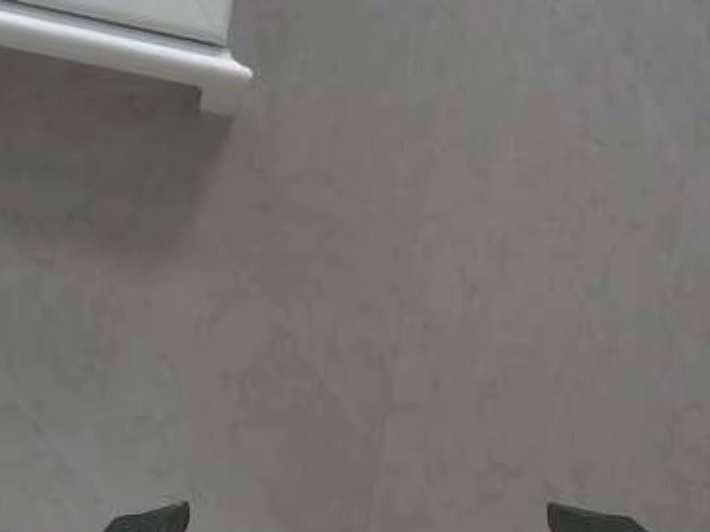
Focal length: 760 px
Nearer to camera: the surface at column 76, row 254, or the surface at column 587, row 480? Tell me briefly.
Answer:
The surface at column 76, row 254, I think.
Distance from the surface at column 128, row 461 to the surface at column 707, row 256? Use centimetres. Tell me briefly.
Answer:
approx 54.1 centimetres
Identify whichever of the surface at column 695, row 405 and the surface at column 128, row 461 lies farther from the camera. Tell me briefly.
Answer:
The surface at column 695, row 405 is the more distant one.
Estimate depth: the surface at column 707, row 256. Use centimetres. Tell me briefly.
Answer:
The camera is 69.7 centimetres from the surface at column 707, row 256.
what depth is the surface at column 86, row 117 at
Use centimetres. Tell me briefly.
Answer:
Maybe 58.4 centimetres.
